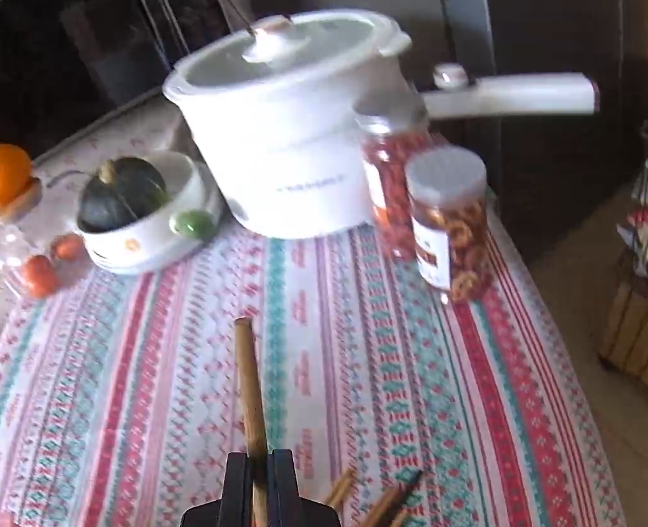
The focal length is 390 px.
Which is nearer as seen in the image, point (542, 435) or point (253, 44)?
point (542, 435)

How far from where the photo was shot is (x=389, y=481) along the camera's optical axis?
29.0 cm

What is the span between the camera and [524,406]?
30.6cm

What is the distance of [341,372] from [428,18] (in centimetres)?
50.2

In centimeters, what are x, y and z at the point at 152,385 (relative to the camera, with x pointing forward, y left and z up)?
(39.4, 15.6, -10.9)

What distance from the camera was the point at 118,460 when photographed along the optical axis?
1.115 ft

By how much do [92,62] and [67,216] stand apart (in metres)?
0.23

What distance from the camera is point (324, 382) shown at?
1.194ft

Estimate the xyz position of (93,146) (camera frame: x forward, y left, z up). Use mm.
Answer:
(655, 351, 195)

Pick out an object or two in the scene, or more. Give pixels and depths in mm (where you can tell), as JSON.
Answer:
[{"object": "wooden chopstick", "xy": [251, 393]}, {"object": "desk", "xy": [143, 368], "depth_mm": 410}]

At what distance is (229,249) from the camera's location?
1.689ft

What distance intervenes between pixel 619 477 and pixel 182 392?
58.7 cm

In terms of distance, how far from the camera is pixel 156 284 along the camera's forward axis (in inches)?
19.60

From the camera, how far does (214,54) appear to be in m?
0.48

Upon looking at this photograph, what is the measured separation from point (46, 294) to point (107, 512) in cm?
33.4

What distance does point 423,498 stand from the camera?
27.6 cm

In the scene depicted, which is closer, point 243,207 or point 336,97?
point 336,97

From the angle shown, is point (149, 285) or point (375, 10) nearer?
point (149, 285)
